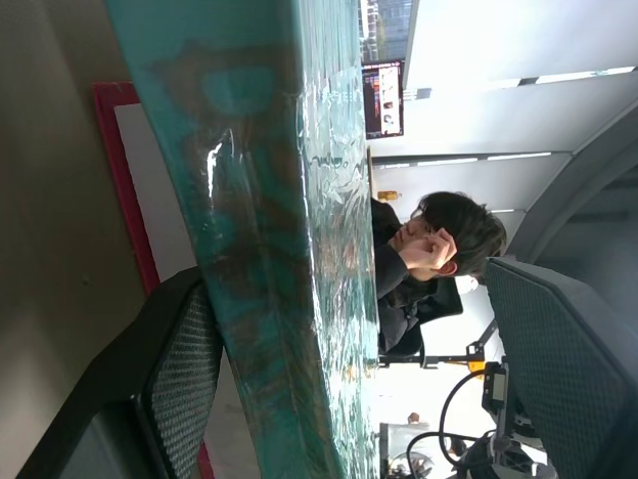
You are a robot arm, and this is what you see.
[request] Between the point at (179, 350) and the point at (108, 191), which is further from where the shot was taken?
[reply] The point at (108, 191)
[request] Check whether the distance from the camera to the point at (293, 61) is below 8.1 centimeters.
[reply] Yes
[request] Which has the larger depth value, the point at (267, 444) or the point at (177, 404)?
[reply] The point at (267, 444)
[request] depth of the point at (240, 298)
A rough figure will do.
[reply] 7 centimeters
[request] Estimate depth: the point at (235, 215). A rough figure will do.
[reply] 7 centimeters
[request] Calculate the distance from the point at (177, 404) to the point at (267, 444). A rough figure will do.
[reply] 3 centimeters
